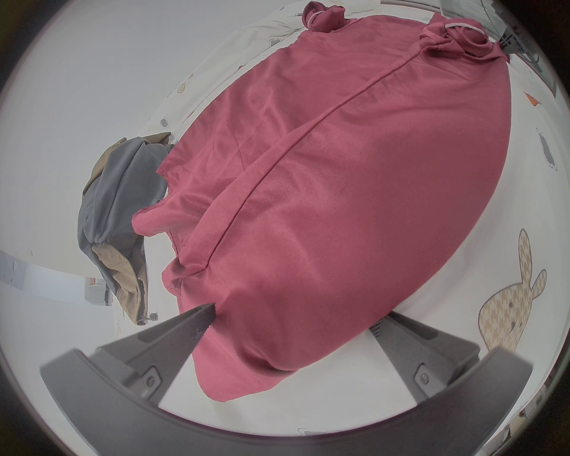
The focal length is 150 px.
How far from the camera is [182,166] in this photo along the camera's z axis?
0.210 meters

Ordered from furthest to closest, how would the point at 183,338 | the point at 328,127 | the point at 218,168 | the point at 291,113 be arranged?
the point at 218,168 > the point at 291,113 > the point at 328,127 > the point at 183,338

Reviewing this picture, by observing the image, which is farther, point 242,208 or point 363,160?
point 242,208

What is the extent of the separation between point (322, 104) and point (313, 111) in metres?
0.011

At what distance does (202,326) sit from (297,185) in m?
0.098

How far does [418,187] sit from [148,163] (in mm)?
377

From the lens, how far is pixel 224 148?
15.8 cm

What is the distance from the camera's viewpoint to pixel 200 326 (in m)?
0.072

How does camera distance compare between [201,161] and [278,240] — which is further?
[201,161]

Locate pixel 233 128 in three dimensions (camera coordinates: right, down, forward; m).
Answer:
(-0.062, -0.120, 0.160)

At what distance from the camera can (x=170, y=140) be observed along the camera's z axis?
0.357 meters

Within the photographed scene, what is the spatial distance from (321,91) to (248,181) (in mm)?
123

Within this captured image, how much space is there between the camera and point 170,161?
0.679 feet

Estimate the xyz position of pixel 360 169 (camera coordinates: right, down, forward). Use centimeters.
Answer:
(4.0, -3.2, 7.4)

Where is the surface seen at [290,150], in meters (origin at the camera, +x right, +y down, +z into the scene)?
(0.004, -0.049, 0.090)

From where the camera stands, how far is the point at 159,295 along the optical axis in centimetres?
17.3

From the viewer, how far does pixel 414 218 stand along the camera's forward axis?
0.206ft

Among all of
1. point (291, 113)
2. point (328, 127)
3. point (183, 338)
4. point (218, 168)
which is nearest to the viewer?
point (183, 338)

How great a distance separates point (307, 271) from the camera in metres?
0.080

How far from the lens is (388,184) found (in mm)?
69

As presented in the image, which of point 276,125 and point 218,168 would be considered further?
point 218,168
